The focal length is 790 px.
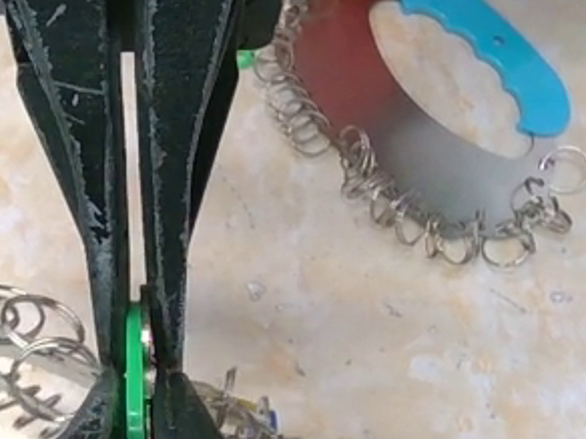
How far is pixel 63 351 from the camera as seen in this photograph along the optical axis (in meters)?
0.354

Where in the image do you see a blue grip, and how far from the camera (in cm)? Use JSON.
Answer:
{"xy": [494, 31], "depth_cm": 45.0}

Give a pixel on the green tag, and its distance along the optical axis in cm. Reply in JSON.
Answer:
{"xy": [135, 367], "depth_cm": 13.3}

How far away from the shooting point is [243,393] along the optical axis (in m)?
0.358

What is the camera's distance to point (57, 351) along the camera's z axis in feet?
1.159

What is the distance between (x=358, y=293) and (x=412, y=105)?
0.107 m

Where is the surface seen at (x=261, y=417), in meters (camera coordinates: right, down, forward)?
(-0.014, 0.090, 0.354)

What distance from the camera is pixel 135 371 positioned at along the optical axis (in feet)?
0.431

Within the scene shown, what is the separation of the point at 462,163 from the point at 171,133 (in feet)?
0.989

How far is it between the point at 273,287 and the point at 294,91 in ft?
0.354

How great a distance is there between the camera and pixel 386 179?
1.333ft

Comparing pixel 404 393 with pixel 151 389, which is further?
pixel 404 393

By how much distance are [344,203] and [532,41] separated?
144mm

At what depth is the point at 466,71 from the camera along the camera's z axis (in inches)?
17.33

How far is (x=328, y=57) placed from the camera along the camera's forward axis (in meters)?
0.431

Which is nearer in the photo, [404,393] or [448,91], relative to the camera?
[404,393]

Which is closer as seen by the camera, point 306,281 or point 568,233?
point 306,281

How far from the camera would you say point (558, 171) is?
0.423 metres

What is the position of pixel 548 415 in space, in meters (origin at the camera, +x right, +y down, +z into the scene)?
(0.116, 0.090, 0.374)
